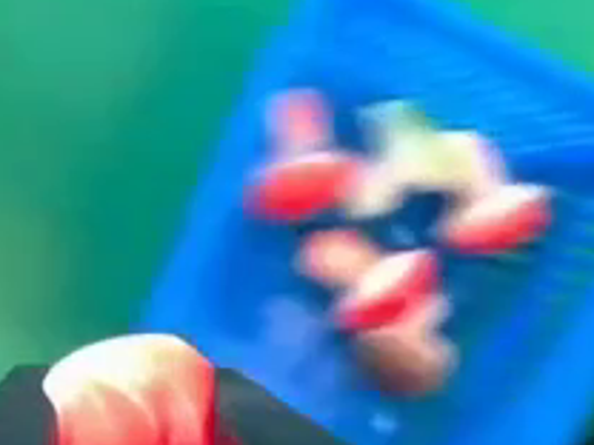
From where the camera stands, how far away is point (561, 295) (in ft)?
0.956

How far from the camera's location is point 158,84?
286mm

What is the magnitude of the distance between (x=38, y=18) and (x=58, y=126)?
0.033m

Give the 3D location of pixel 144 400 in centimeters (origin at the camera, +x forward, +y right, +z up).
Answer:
(9.5, -1.6, -1.8)

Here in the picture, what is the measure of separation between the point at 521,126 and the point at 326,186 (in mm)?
53

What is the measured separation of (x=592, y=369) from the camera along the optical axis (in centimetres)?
27.3

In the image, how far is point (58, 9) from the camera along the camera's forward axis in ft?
0.881

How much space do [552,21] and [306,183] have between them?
0.362 feet

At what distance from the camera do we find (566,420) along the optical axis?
0.896ft

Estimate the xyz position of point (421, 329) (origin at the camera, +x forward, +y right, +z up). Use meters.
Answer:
(0.298, 0.035, -0.033)

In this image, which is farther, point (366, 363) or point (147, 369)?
point (366, 363)

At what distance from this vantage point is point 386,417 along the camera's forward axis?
30.6cm

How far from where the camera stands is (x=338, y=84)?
282 millimetres

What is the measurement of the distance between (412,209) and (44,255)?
11.1 centimetres

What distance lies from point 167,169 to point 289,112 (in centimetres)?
4.3

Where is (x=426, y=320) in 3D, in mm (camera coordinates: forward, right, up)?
(301, 37, -30)

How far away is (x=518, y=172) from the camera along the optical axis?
0.296 metres

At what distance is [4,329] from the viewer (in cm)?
27.8

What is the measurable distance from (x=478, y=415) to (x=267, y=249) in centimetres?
8.1
